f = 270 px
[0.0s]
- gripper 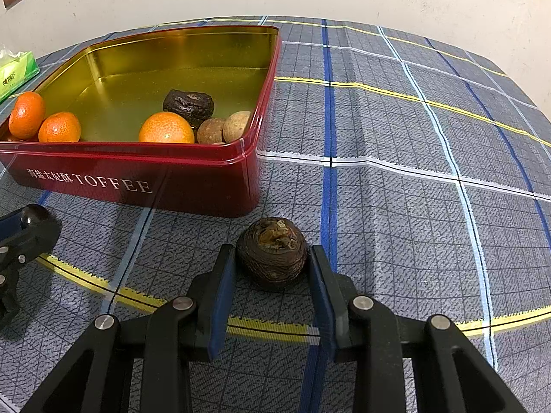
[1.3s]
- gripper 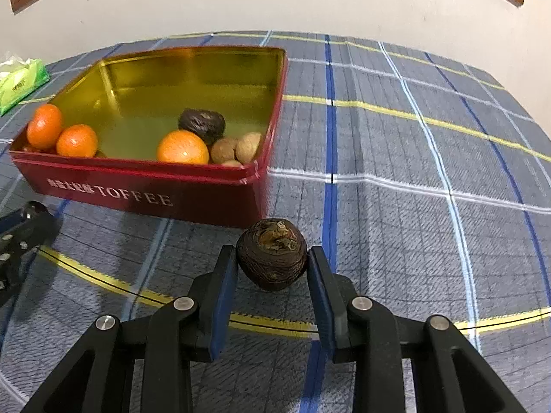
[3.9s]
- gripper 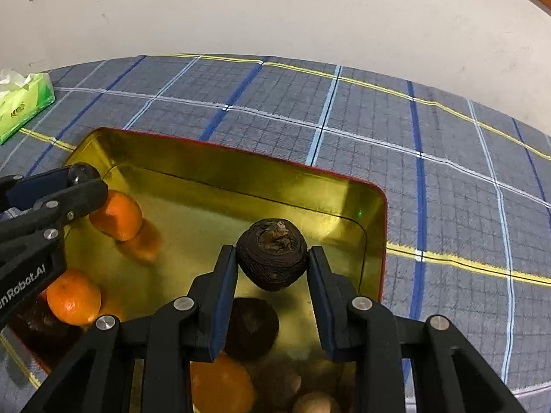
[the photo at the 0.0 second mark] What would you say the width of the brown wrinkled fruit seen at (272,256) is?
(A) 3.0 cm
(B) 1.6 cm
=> A
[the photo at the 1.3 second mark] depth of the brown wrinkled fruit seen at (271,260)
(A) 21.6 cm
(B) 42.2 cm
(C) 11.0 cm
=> C
